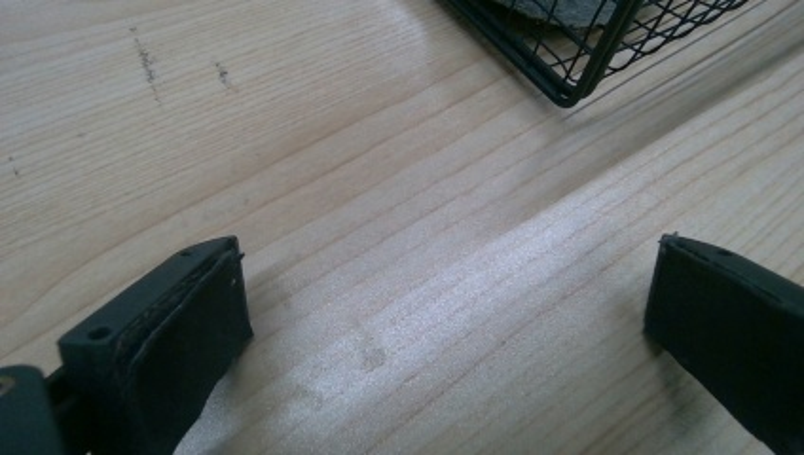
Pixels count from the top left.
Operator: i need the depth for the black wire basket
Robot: ~5.4 inches
